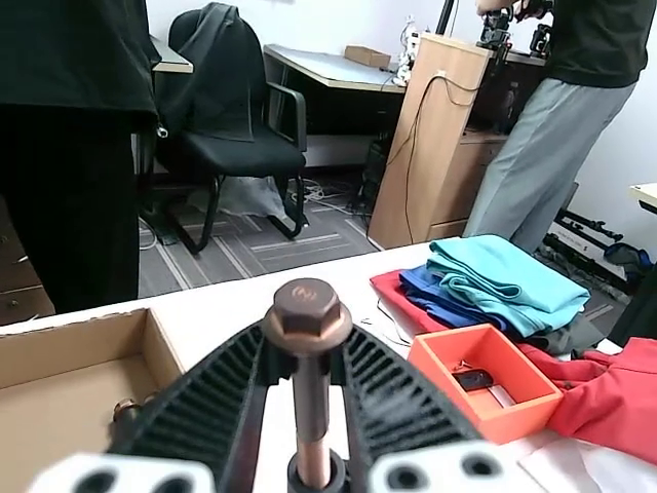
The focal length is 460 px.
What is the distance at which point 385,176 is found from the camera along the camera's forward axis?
2.110 metres

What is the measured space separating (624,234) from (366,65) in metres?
1.528

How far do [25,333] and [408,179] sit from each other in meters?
1.775

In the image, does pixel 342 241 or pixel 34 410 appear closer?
pixel 34 410

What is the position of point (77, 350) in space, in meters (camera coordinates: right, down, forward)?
(-0.210, 0.088, 0.389)

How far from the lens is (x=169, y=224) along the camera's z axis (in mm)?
1925

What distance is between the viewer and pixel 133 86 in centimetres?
66.2

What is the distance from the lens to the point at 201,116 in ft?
5.900

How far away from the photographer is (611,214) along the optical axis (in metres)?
2.354

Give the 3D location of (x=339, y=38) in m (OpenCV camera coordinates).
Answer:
(0.050, -1.016, 2.283)

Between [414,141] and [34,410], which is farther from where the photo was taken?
[414,141]

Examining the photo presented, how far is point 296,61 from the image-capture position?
6.412ft

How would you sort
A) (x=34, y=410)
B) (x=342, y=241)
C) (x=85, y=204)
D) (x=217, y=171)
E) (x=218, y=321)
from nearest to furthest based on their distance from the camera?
(x=34, y=410)
(x=218, y=321)
(x=85, y=204)
(x=217, y=171)
(x=342, y=241)

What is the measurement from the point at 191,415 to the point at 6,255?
4.047 ft

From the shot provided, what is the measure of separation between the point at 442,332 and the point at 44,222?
0.674 metres

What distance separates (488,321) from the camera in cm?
50.9

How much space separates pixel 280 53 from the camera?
200.9 centimetres
